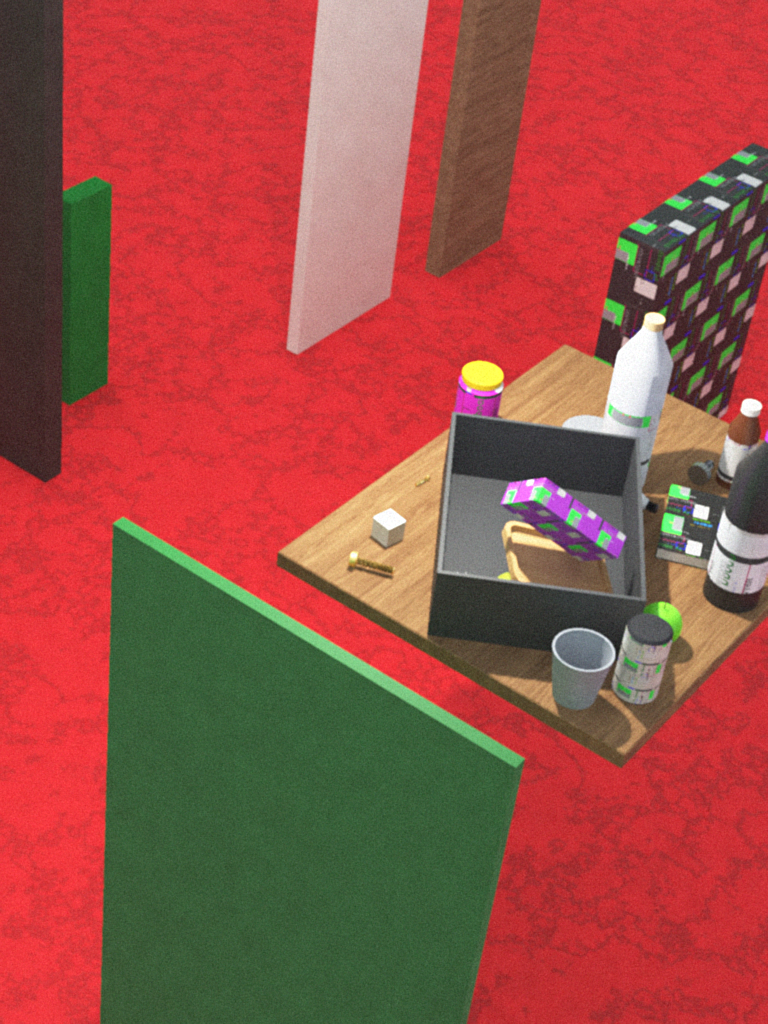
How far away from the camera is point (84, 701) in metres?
3.88

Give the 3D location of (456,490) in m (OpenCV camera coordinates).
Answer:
(0.116, -0.034, 3.055)

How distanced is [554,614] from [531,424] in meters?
0.40

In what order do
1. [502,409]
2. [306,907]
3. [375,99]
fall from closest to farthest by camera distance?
[306,907], [502,409], [375,99]

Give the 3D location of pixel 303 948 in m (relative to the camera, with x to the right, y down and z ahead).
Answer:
(-0.113, 0.615, 2.683)

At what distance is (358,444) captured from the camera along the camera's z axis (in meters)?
4.67

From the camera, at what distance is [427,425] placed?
4.77 metres

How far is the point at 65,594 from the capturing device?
4130 millimetres

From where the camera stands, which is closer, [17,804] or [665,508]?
[665,508]

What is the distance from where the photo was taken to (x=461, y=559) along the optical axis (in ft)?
9.58

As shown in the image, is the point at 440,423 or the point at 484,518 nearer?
the point at 484,518

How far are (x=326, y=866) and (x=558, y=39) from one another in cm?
467.1

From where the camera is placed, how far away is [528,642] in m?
2.77

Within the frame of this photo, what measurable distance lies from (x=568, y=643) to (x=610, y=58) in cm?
429.0

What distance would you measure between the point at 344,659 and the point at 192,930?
2.331 ft

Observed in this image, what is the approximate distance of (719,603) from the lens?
2894 mm

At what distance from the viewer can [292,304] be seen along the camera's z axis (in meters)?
4.87
